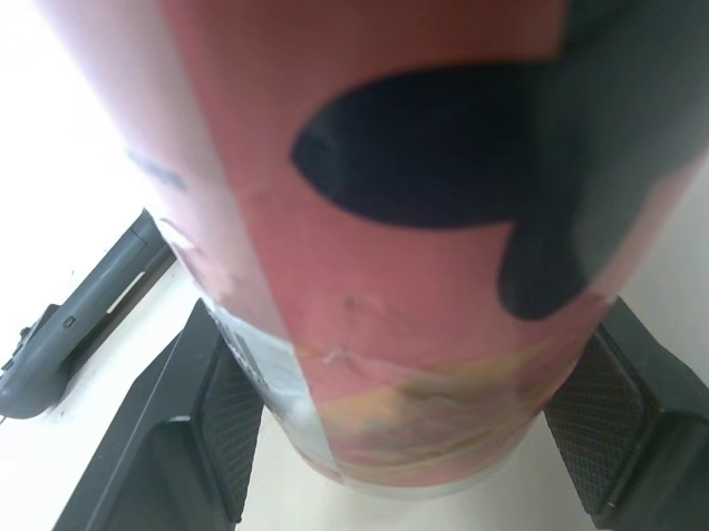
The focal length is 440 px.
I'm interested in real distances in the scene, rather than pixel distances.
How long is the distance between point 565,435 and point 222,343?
2.28 inches

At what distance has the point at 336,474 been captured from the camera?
77 mm

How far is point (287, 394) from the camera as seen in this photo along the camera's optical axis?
0.061m

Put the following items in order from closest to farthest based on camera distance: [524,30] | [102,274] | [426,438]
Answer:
[524,30] < [426,438] < [102,274]

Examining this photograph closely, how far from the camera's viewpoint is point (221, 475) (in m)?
0.063

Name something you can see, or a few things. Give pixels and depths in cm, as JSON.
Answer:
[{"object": "tube", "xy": [378, 220], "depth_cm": 4.5}]

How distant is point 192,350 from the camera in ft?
0.209

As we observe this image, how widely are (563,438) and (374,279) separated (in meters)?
0.048

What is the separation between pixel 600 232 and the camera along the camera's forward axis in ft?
0.172

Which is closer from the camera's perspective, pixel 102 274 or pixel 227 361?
pixel 227 361

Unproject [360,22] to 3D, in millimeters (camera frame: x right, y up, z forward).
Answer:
(0, 19, 35)

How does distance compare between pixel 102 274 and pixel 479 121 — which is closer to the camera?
pixel 479 121

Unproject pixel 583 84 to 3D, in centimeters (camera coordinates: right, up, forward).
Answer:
(2.1, 1.6, 3.9)

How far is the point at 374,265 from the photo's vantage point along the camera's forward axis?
0.049 m

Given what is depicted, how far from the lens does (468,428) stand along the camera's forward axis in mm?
61

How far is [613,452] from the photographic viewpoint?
0.062 m

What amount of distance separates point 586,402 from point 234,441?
0.055 meters
